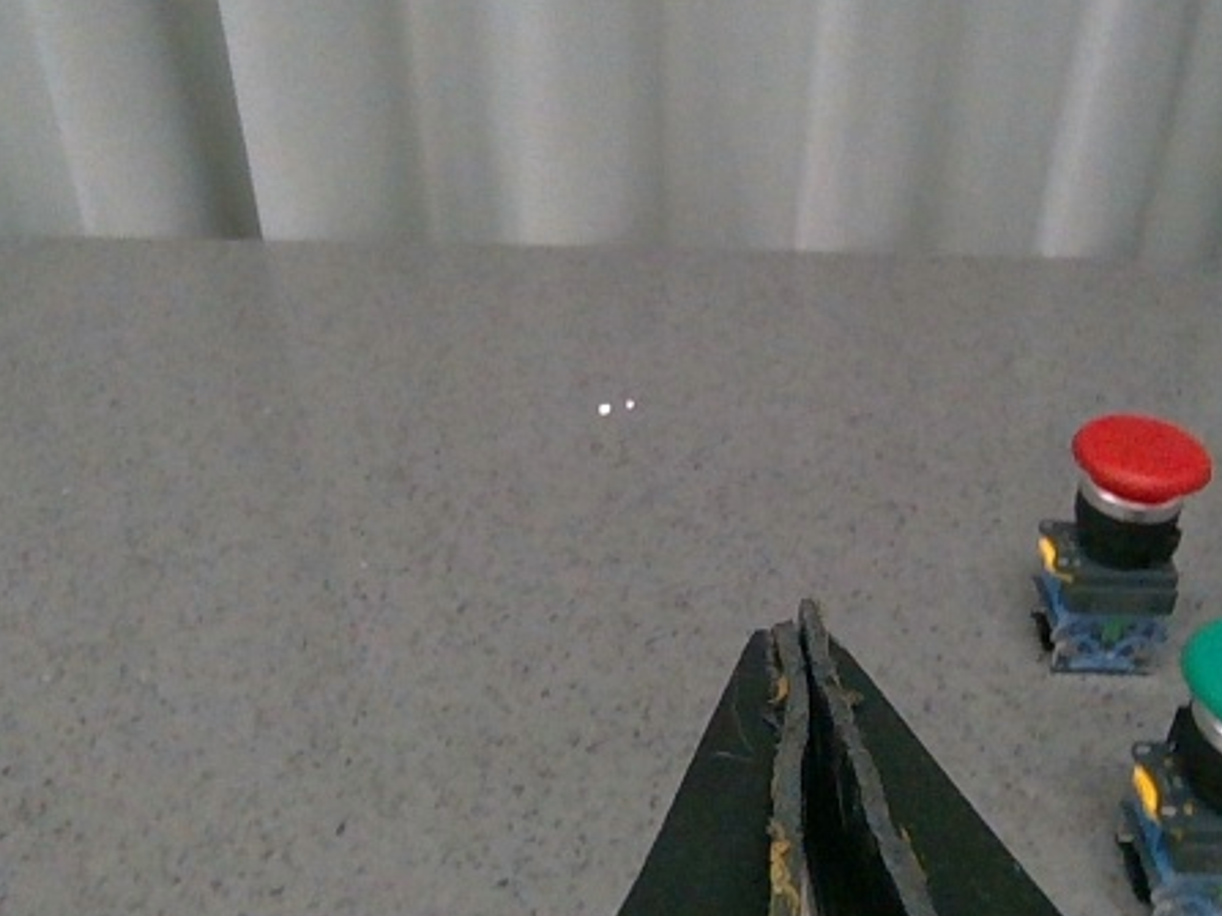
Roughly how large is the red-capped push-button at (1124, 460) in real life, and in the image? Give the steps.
True span ≈ 3.6 cm
Opposite edges: (1078, 460), (1209, 460)
Apparent span = 1209 - 1078 = 131 px
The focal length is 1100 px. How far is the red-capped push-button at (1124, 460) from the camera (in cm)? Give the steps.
Distance = focal length · true span / apparent span = 1100 · 3.6 / 131 = 30.2 cm
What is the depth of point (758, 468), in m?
0.44
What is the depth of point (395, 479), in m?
0.43
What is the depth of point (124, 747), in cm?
31.1
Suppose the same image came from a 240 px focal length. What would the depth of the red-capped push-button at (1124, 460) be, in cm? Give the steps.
Distance = focal length · true span / apparent span = 240 · 3.6 / 131 = 6.6 cm
